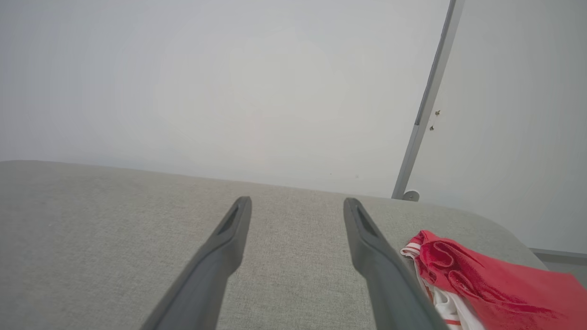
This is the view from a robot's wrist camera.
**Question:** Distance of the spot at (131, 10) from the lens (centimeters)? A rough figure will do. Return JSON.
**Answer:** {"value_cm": 45}

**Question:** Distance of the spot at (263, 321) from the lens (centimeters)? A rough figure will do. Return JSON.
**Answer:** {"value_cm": 21}

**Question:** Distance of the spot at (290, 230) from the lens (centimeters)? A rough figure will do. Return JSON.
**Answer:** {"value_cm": 31}

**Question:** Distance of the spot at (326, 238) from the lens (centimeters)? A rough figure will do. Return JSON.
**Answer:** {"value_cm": 30}

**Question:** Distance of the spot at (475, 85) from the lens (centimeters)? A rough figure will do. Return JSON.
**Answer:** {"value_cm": 53}

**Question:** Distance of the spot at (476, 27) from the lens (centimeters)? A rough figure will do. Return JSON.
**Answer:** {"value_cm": 48}

